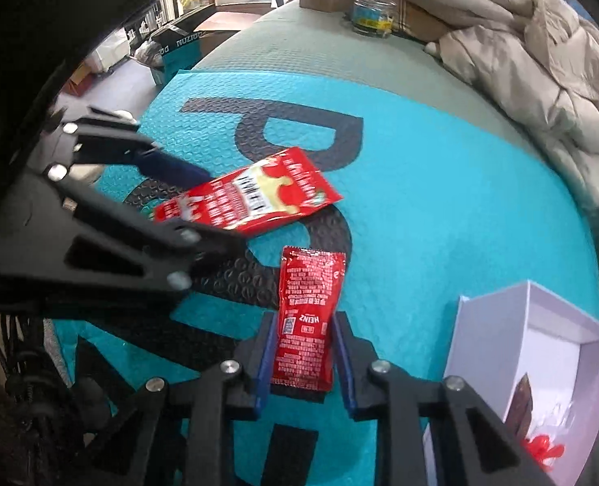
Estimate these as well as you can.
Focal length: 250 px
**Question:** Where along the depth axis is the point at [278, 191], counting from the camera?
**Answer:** 148 mm from the camera.

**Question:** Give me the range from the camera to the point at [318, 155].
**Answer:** Depth: 173 mm.

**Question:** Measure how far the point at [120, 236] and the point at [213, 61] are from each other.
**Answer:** ~301 mm

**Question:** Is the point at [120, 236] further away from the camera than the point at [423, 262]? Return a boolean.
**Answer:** False

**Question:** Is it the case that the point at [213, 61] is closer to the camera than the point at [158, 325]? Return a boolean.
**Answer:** False

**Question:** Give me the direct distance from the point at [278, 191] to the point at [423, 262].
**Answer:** Looks like 101 mm.

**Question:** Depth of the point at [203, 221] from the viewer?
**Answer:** The camera is 140 mm from the point at [203, 221].

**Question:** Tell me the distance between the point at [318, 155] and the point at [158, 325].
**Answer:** Roughly 157 mm.

